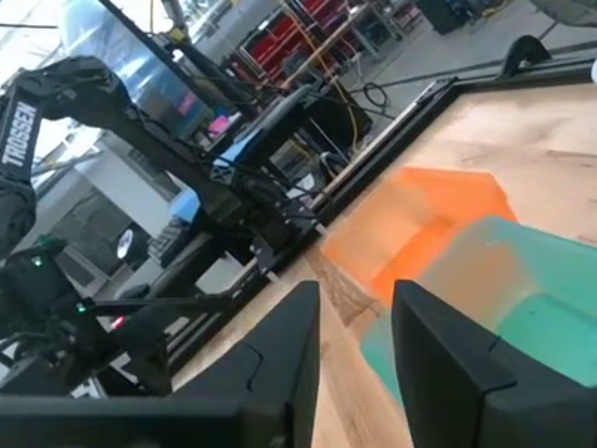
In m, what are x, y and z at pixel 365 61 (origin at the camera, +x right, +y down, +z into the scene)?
(0.559, -1.352, 3.954)

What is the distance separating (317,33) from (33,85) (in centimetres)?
357.0

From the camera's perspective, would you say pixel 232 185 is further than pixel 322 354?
Yes

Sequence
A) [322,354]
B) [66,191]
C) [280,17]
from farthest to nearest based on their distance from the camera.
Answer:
[280,17]
[66,191]
[322,354]

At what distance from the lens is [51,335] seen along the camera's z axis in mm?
426

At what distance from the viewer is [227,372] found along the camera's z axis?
0.065 metres

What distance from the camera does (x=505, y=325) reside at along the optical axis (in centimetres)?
33.1

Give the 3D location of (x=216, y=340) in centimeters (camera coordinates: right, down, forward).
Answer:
(-13.1, 18.6, 76.9)

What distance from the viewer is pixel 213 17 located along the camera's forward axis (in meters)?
3.685

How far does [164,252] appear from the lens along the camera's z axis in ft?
4.183

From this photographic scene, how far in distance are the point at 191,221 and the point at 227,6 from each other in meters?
3.069

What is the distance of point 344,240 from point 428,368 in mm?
435

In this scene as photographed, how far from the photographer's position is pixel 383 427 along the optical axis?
347 millimetres

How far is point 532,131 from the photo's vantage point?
1.660 feet

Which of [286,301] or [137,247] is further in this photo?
[137,247]

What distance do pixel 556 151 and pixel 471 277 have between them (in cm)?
20.0

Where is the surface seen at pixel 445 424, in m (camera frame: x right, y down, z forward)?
(0.023, 0.031, 0.073)

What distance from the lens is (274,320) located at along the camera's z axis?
8.2cm

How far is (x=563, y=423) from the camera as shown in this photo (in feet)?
0.140

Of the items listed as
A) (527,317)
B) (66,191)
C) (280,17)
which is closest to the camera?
(527,317)

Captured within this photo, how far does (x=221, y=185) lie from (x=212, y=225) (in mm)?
452

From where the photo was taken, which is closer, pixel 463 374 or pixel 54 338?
pixel 463 374

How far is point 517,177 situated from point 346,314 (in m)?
0.222
